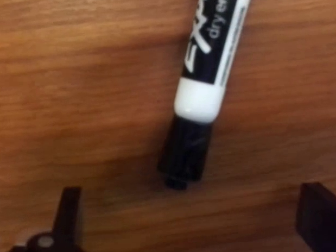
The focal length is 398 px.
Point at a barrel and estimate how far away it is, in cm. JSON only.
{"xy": [222, 21], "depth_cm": 13.9}
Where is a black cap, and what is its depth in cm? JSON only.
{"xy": [185, 152], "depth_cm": 15.3}
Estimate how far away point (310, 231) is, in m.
0.153
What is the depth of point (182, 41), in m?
0.155
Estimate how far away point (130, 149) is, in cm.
16.6
